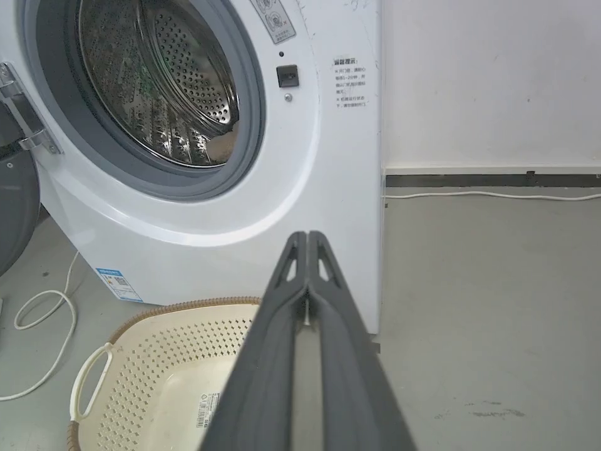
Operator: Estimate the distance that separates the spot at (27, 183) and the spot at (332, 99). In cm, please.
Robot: About 48 cm.
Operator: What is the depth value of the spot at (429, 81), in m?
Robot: About 0.76 m.
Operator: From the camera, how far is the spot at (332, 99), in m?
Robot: About 0.31 m.
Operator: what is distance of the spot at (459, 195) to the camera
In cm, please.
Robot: About 89 cm.
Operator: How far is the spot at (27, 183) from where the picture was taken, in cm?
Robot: About 46 cm.
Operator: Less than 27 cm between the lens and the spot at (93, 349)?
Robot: No.
